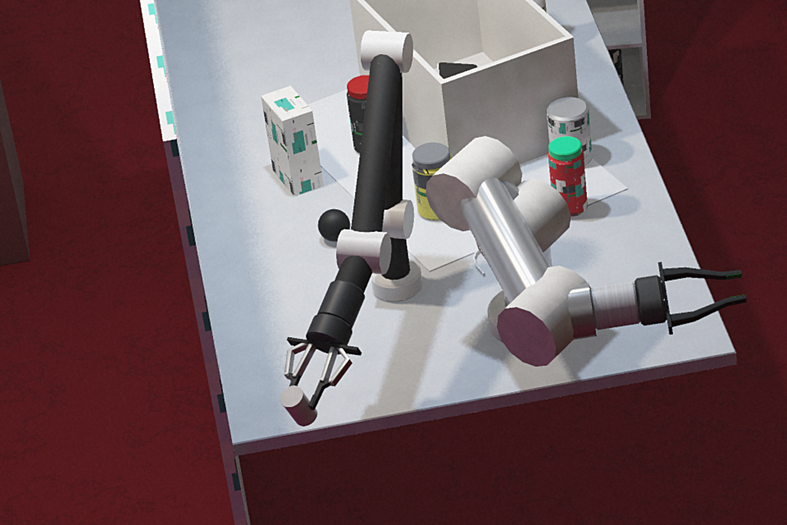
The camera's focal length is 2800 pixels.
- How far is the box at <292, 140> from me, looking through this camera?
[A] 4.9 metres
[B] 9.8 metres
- [A]
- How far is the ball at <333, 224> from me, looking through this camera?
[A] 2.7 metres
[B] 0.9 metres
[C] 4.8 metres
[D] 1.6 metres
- [C]
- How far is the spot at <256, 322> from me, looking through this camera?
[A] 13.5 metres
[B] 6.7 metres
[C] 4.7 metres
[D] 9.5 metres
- [C]
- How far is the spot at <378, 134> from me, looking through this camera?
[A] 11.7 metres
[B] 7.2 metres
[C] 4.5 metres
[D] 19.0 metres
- [C]
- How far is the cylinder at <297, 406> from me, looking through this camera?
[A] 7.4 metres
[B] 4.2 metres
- [B]
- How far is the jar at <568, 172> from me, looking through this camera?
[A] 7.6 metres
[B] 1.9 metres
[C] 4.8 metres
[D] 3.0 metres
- [C]
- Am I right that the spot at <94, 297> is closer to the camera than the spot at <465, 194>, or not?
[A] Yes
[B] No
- [B]
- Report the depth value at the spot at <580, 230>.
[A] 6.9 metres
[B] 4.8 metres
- [B]
